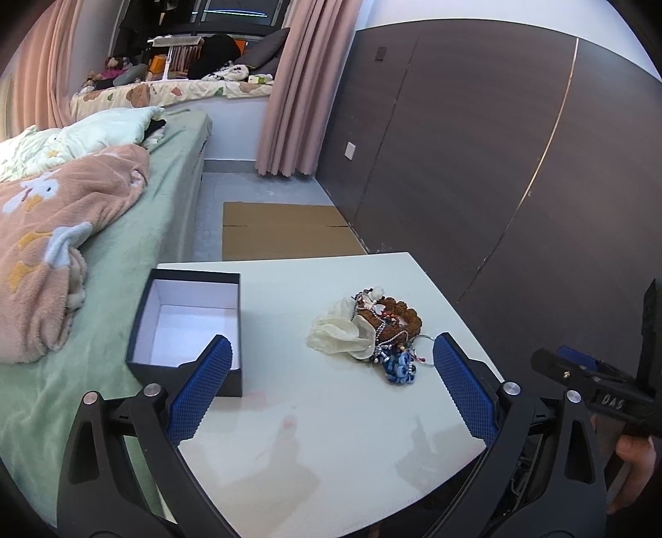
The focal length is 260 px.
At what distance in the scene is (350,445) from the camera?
202 millimetres

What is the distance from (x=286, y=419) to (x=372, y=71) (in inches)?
61.09

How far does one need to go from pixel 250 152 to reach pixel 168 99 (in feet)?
2.388

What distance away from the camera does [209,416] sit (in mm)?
189

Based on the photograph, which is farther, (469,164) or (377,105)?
(377,105)

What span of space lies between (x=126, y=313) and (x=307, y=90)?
1558mm

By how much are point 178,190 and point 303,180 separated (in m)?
1.355

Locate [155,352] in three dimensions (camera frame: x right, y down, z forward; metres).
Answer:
(-0.186, 0.093, 0.212)

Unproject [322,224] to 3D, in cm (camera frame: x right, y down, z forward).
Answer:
(-4.9, -22.7, 138.5)

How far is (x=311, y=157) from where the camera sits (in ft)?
5.497

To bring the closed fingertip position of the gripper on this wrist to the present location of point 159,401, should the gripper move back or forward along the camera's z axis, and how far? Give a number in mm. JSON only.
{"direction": "back", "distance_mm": 74}

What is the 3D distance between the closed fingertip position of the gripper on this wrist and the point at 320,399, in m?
0.148

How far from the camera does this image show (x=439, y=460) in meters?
0.196

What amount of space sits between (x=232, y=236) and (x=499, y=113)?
117.4 cm

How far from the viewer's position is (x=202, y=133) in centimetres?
100.2

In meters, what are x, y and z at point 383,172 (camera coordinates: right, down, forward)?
(0.246, -0.437, 1.125)

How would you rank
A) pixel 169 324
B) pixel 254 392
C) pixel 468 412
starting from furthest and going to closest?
pixel 169 324 → pixel 254 392 → pixel 468 412

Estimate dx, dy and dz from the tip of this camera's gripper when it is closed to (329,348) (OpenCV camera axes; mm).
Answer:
(-1, 61, 155)

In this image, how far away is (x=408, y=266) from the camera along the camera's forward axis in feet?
1.496

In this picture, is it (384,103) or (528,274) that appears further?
(384,103)

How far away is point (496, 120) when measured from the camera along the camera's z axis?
56.8cm

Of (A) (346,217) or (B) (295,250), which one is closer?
(B) (295,250)

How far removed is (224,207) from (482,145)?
1.247 metres

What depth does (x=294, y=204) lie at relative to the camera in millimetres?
1482

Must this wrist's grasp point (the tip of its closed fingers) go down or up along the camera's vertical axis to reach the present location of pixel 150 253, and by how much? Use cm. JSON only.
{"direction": "up", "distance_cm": 5.3}

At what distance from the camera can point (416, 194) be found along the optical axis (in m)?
0.942

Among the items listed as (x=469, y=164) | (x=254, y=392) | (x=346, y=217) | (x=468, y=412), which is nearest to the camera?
(x=468, y=412)
